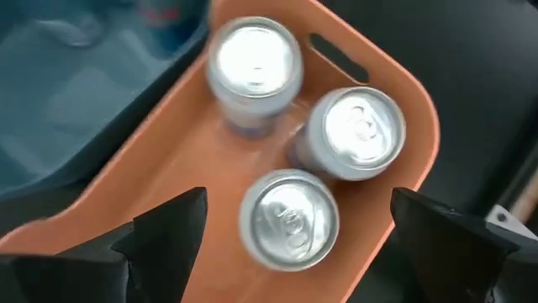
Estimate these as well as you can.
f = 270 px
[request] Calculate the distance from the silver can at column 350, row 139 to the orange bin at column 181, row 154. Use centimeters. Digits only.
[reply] 17.9
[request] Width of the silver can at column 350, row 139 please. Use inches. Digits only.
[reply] 2.4
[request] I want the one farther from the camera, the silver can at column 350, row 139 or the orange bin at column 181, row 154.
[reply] orange bin
